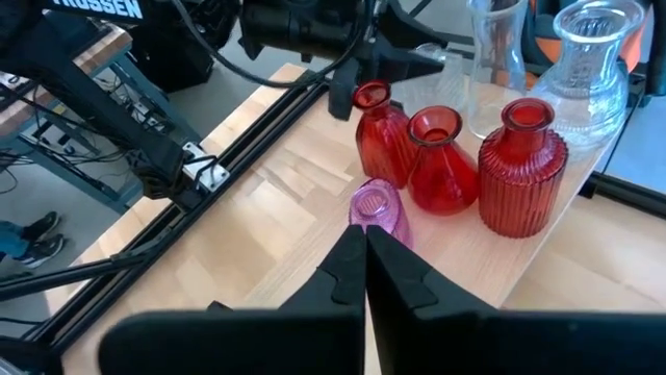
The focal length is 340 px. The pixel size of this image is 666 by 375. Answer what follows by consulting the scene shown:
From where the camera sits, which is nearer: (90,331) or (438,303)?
(438,303)

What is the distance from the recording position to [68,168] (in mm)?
1644

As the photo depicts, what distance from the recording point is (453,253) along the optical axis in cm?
30.9

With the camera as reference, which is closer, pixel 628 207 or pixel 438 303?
pixel 438 303

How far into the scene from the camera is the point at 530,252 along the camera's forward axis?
0.286 metres

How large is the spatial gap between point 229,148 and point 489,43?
0.574m

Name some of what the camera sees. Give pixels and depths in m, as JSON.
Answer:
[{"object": "red vase", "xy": [380, 129], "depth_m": 0.323}]

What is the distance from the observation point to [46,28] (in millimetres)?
400

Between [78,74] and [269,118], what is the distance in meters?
0.364

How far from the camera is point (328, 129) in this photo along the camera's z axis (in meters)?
0.680

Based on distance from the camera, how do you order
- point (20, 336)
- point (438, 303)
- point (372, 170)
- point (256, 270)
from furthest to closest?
point (20, 336) → point (256, 270) → point (372, 170) → point (438, 303)

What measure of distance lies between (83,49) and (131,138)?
1.319 m

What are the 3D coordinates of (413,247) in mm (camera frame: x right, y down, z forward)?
(79, 60, 324)

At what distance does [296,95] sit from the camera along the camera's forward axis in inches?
29.96

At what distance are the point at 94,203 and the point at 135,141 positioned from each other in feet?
6.680

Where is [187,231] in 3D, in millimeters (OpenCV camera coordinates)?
(-279, 92, 657)

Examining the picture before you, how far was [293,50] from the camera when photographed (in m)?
0.353

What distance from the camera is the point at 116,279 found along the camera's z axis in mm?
620
